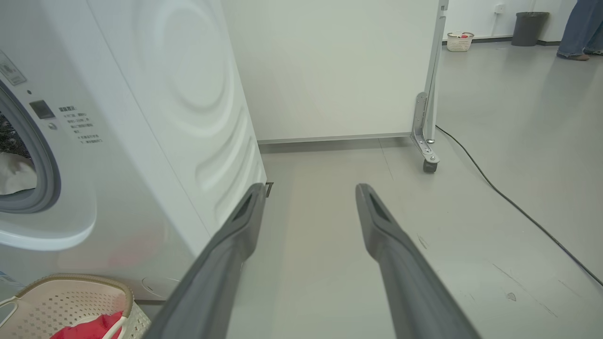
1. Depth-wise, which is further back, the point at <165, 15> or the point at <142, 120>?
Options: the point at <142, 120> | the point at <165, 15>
the point at <165, 15>
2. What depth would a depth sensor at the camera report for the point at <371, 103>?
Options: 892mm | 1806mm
892mm
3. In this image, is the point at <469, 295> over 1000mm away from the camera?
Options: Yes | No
No
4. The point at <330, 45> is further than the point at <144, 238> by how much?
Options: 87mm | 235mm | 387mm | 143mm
387mm
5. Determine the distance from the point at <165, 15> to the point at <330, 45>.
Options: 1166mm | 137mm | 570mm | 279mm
570mm
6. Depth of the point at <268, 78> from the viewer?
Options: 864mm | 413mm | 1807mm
864mm
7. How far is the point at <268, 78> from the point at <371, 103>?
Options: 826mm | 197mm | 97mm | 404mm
404mm
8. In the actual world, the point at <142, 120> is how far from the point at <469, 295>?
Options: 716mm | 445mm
716mm
